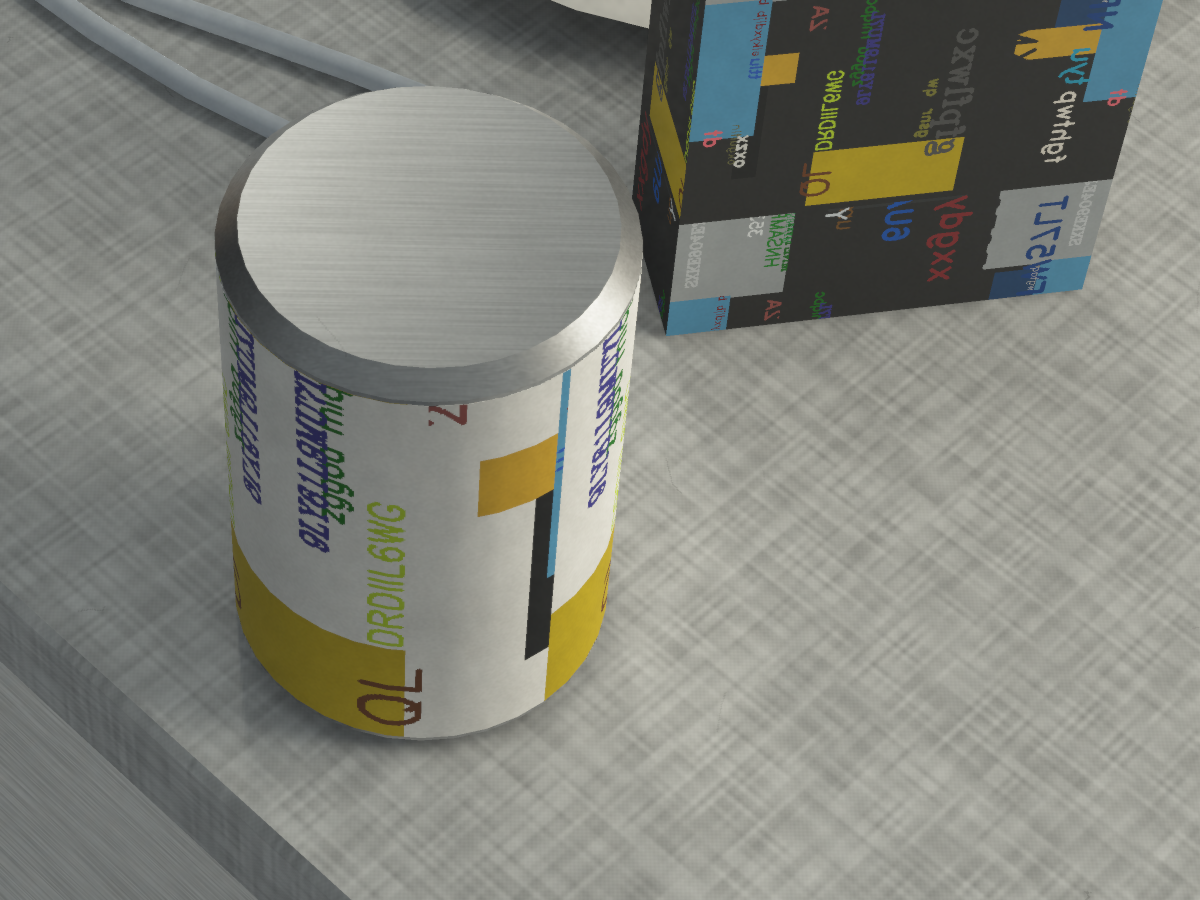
Tell me the distance from the camera to the can at (x=425, y=404). In mm, please. Answer: 493
the depth at point (x=266, y=658) in mm? Answer: 575
I'd like the distance from the camera to point (x=290, y=305). In mm, please. Answer: 498
Is point (x=465, y=200) less than 300 millimeters from the camera? Answer: no
How far is point (x=1110, y=44) from me, looking through this camera in mm? Answer: 600
Verify: point (x=642, y=308) has smaller depth from the camera than point (x=421, y=867). Answer: no
Quick one: depth of point (x=699, y=146) in mm? Answer: 599
Compute the norm of the vector from the can at (x=425, y=404) to point (x=699, y=146). In mm, please. Answer: 129
